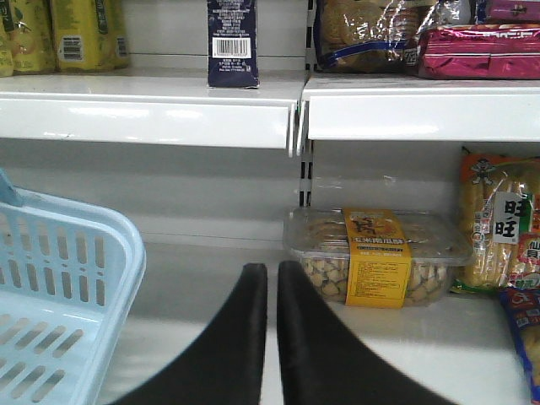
**Question:** Along the approach direction, how far is the light blue basket past the fingertips? Use centimeters. Just the number.
**Answer:** 23.7

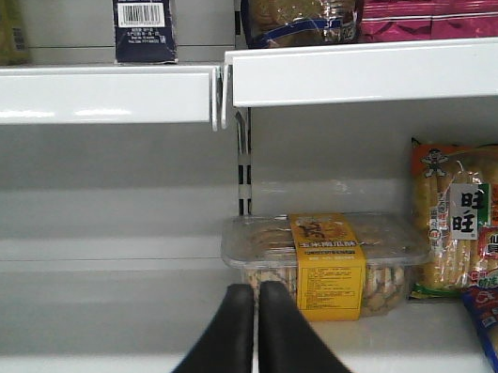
**Question:** Along the approach direction, how far is the yellow label near <332, 262> past the fingertips? Use centimeters. Just the number.
**Answer:** 34.3

